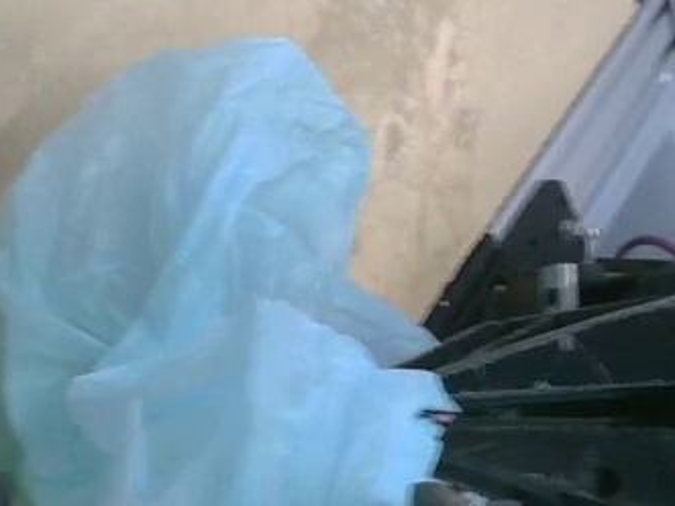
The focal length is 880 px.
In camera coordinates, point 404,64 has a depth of 20 in.
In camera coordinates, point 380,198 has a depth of 19 in.
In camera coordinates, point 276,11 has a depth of 17 in.
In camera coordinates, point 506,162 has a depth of 23 in.
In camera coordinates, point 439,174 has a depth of 21 in.
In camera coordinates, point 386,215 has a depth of 19 in.
